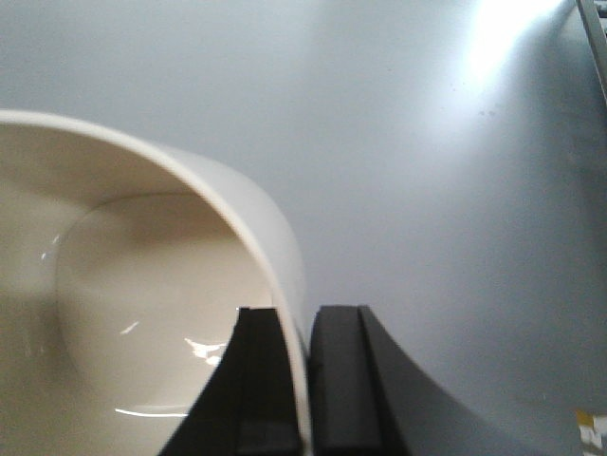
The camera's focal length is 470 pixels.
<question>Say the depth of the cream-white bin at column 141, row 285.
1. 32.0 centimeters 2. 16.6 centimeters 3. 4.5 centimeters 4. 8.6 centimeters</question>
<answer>2</answer>
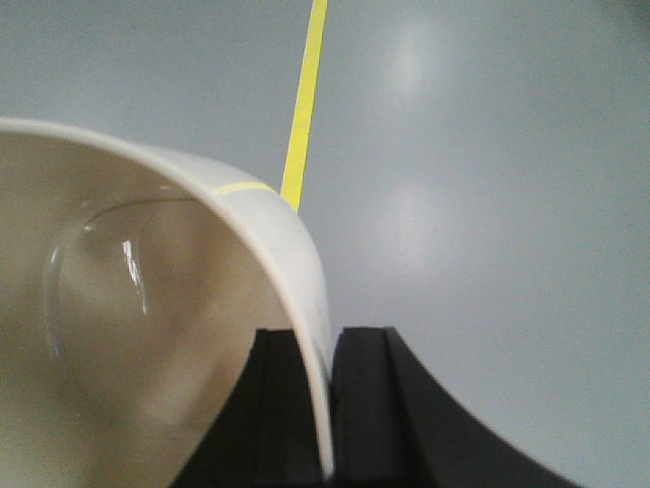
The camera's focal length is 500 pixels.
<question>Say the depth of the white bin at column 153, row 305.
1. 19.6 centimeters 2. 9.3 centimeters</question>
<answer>1</answer>
